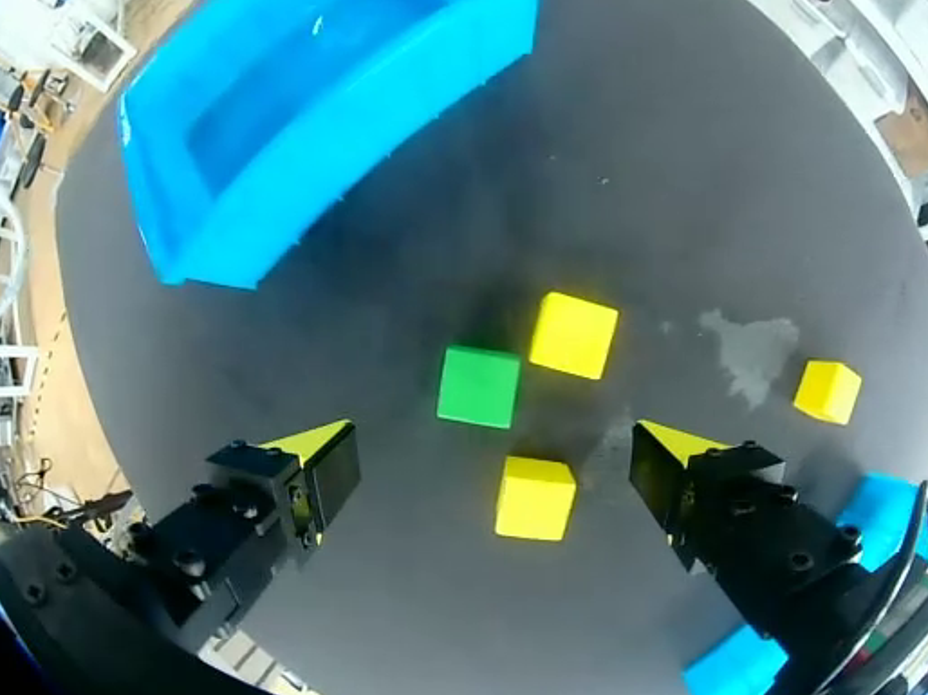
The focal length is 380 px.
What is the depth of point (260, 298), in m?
0.180
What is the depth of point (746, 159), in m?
0.186
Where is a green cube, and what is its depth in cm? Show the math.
Position in the image: (481, 389)
Edges: (441, 380), (517, 393)
Apparent span = sqrt((517 - 441)^2 + (393 - 380)^2) = 77 px
Physical span: about 3.1 cm
Depth = focal length * physical span / apparent span = 380 * 3.1 / 77 = 15.3 cm
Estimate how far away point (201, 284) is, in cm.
18.2
